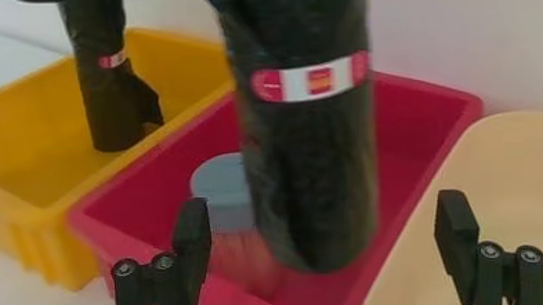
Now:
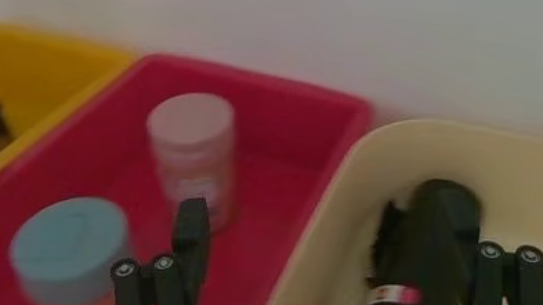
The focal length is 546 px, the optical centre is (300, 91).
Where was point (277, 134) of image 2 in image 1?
[392, 127]
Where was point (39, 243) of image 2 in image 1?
[212, 180]
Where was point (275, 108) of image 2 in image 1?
[392, 103]
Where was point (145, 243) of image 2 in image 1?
hidden
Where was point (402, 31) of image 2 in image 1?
[511, 33]
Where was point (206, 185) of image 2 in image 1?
hidden
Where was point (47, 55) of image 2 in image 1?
[195, 57]
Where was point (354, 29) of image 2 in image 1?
[466, 32]
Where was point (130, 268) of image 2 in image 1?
on the gripper
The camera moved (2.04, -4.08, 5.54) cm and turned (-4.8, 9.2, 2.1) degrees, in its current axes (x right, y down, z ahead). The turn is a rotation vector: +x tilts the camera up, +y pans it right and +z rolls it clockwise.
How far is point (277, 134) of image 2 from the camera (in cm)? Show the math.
In image 1: (392, 127)
Lens distortion: small
With the camera's turn undone = (392, 127) rotated by (4.8, -9.2, -2.1) degrees = (304, 79)
Disparity in y = 79 - 134 = -55 px
Pixels from centre = 79 - 91 = -12 px
Depth = (focal length * move down - pixels from centre * move ahead) / disparity = (546 * (-4.08) - (-12) * 5.54) / (-55) = (-2227.68 - (-66.48)) / (-55) = -2161.2 / (-55) = 39.3 cm
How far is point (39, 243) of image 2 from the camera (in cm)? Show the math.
In image 1: (212, 180)
Lens distortion: small
With the camera's turn undone = (212, 180) rotated by (4.8, -9.2, -2.1) degrees = (123, 141)
Disparity in y = 141 - 243 = -102 px
Pixels from centre = 141 - 91 = 50 px
Depth = (focal length * move down - pixels from centre * move ahead) / disparity = (546 * (-4.08) - 50 * 5.54) / (-102) = (-2227.68 - 277) / (-102) = -2504.68 / (-102) = 24.6 cm
